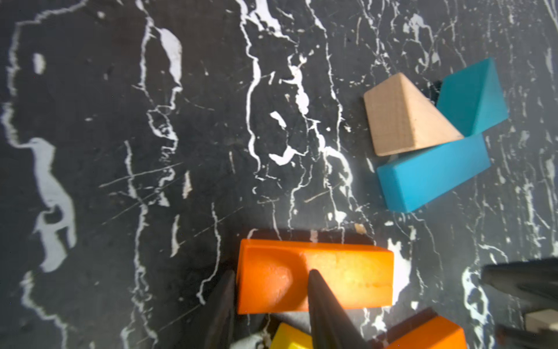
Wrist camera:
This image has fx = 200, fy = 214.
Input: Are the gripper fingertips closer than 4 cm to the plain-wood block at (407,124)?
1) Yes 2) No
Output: 2
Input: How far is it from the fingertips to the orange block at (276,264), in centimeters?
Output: 1.2 cm.
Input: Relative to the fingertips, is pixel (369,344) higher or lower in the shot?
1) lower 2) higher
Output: 1
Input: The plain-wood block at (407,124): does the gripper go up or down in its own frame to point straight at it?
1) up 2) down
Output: 1
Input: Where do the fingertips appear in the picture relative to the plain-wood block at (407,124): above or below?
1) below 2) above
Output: 1
